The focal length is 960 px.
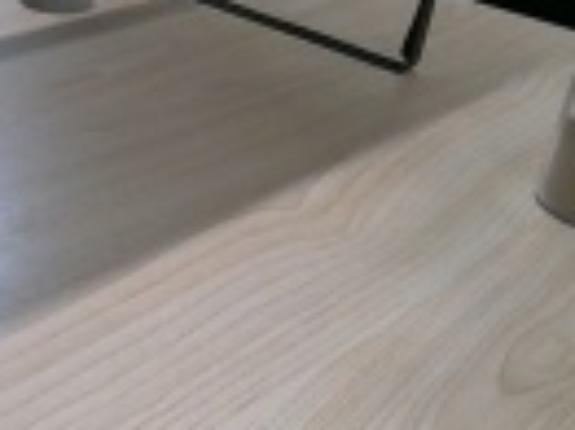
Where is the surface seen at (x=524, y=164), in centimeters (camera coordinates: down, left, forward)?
(-2.6, -12.3, 56.2)

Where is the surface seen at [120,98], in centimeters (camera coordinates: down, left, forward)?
(-6.8, 9.8, 55.7)

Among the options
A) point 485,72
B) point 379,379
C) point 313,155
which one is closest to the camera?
point 379,379

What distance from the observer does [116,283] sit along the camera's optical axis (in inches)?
15.44

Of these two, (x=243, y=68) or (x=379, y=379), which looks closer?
(x=379, y=379)

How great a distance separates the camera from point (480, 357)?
1.283 feet

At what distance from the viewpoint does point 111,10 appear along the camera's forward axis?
687 mm

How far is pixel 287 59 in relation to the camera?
652mm

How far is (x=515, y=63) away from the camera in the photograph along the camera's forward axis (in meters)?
0.707

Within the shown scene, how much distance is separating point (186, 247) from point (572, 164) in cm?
19.1

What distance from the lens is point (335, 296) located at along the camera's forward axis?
41.4 cm

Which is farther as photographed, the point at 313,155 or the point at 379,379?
the point at 313,155

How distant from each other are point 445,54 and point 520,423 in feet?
1.287

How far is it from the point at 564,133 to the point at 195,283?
0.660ft

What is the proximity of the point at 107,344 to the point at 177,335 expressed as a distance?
28mm

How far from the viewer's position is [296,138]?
1.782 feet

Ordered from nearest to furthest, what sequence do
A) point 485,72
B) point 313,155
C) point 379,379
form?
point 379,379
point 313,155
point 485,72

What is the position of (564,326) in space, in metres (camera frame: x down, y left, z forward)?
(0.047, -0.109, 0.421)

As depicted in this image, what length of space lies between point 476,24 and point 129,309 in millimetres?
481

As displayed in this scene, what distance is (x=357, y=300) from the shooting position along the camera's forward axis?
0.415 meters

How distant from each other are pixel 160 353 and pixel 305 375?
54 millimetres

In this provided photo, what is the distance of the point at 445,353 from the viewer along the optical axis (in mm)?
389
